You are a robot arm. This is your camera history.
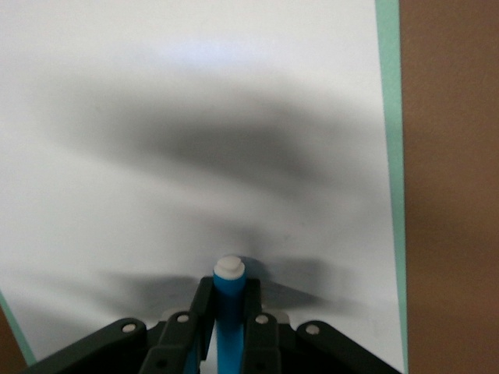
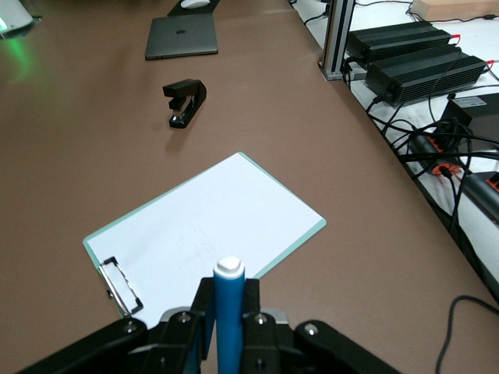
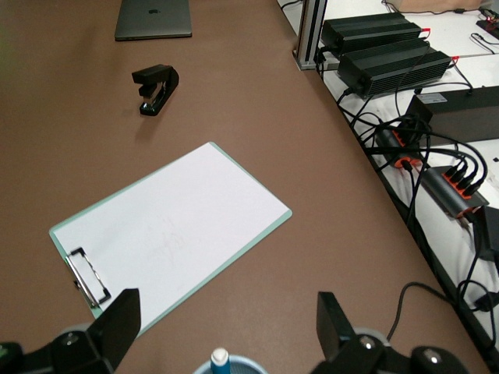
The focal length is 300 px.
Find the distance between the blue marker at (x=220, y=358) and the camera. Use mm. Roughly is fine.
254 mm
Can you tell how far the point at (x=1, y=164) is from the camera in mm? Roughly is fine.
533 mm
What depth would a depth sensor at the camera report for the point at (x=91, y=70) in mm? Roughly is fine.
731 mm
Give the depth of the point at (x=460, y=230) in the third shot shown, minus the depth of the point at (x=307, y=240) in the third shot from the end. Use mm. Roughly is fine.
337 mm
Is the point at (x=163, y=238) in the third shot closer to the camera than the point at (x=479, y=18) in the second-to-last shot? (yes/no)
Yes
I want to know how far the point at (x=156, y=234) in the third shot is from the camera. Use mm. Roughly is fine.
455 mm
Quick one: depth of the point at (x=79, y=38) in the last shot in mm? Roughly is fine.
831 mm
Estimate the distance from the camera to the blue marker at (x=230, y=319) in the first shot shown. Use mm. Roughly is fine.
148 mm
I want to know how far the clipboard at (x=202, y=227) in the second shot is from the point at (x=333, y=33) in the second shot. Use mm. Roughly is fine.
562 mm
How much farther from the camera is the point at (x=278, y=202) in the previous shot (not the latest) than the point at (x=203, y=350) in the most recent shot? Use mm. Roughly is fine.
135 mm
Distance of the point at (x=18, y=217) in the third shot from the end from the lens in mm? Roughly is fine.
151 mm
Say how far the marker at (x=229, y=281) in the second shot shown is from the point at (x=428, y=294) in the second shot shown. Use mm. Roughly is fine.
360 mm
